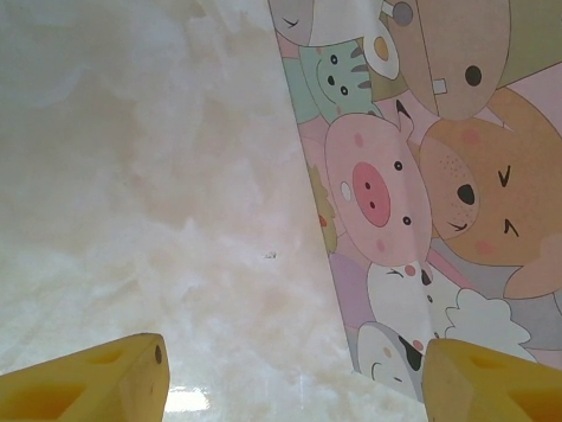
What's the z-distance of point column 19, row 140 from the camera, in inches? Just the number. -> 5.8
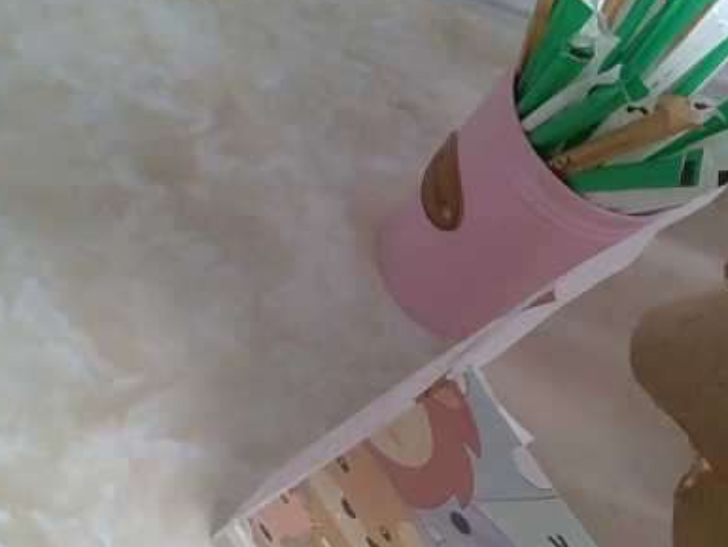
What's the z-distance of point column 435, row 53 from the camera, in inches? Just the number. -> 22.5
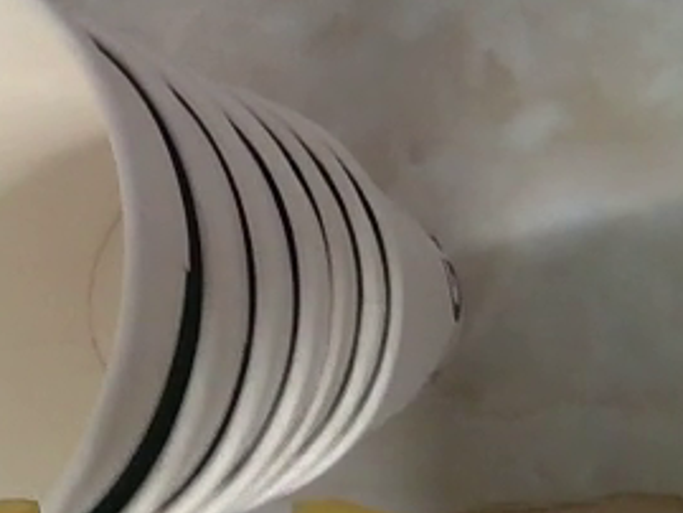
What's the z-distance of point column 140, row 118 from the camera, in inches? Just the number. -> 5.2
